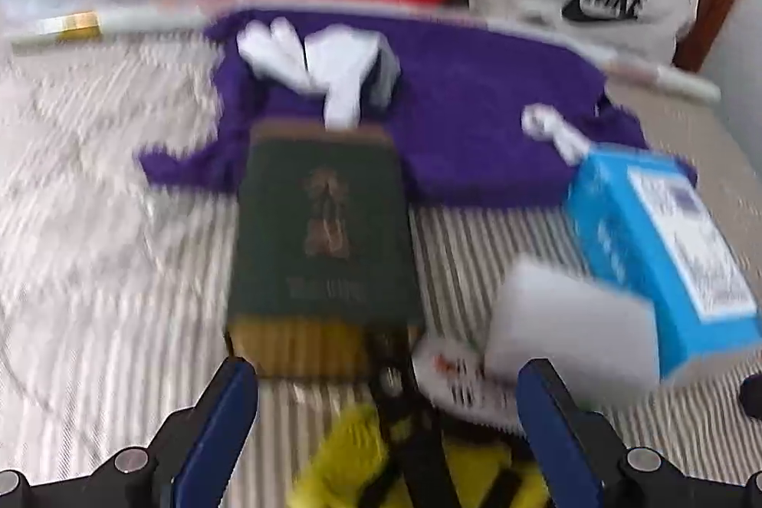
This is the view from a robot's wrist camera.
For the purple towel versus the dark green book, closer to the camera is the dark green book.
The real width of the dark green book is roughly 7.4 centimeters.
In real life, the dark green book is about 12.3 centimeters long.
